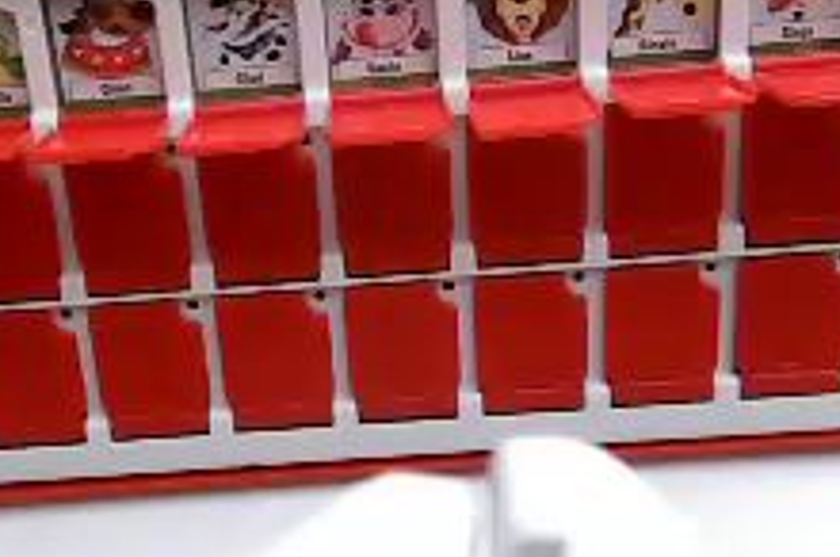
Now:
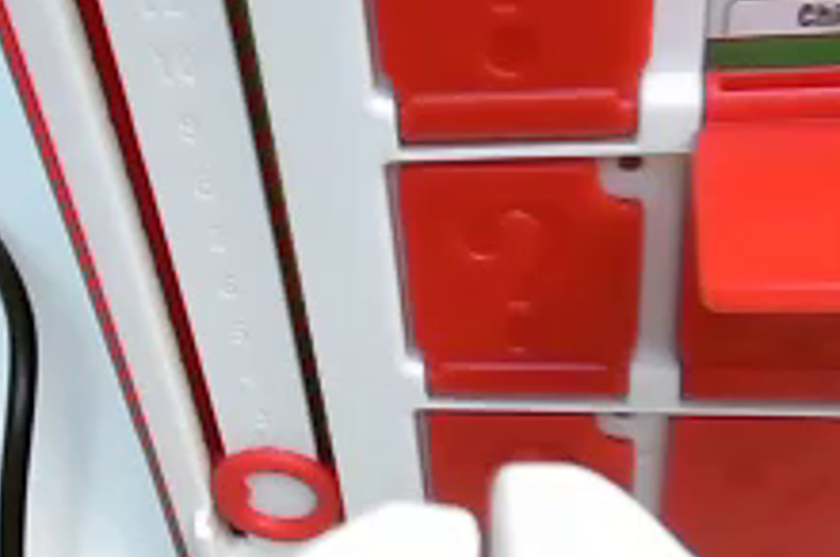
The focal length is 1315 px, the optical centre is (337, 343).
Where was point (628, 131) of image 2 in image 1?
[30, 139]
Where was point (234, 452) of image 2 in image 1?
out of view
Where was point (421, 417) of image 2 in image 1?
out of view
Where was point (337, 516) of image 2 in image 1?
out of view
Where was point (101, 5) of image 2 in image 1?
out of view
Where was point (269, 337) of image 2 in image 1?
out of view
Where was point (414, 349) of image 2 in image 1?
out of view
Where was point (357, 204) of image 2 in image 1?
out of view
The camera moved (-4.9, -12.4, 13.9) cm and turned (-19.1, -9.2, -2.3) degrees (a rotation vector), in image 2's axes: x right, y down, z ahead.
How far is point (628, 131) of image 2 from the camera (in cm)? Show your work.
Same point in image 1: (30, 139)
Lens distortion: small
Corrected for the turn = (30, 139) rotated by (19.1, 9.2, 2.3) degrees = (244, -352)
Disparity in y = -352 - 131 = -483 px
Pixels from centre = -352 - 343 = -695 px
Depth = (focal length * move down - pixels from centre * move ahead) / disparity = (1315 * (-12.4) - (-695) * 13.9) / (-483) = (-16306 - (-9660.5)) / (-483) = -6645.5 / (-483) = 13.8 cm
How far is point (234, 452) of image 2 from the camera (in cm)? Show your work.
Same point in image 1: out of view, so can't triangulate
Depth by eye ≈ 18.6 cm
